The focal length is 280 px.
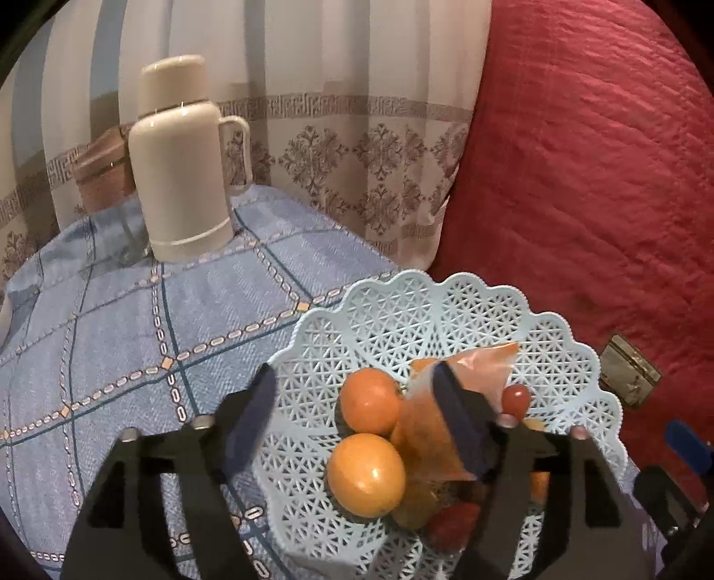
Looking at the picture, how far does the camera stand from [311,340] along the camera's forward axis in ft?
0.51

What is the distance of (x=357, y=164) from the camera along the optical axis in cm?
64.7

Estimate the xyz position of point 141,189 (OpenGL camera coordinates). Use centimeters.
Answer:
(-24.3, 11.9, -22.8)

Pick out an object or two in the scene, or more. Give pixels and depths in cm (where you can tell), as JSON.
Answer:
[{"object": "pale blue lattice basket", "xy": [446, 304], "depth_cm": 19.9}, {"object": "brown-lidded container", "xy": [105, 179]}, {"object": "small red fruit", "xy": [516, 397], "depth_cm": 14.8}, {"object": "cream thermos", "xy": [179, 161], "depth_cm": 22.2}, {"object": "blue checked tablecloth", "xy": [134, 321], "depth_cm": 20.0}, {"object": "orange plastic bag", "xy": [473, 370], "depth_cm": 12.8}]

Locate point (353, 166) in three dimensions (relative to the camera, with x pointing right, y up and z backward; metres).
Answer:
(0.000, 0.327, -0.649)

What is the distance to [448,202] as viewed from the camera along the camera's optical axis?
3.143 feet

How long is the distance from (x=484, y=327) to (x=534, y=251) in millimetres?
739

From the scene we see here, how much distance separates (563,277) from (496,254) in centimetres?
25.6

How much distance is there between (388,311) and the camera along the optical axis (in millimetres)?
189

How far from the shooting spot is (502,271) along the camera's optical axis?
843 mm

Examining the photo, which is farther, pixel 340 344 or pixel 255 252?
pixel 255 252

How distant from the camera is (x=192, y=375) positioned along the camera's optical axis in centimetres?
17.2

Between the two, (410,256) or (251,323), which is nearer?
(251,323)

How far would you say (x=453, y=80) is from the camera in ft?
2.05

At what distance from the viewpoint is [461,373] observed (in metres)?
0.13

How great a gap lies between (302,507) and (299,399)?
0.06m

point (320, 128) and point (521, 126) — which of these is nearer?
point (320, 128)

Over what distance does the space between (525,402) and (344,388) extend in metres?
0.12
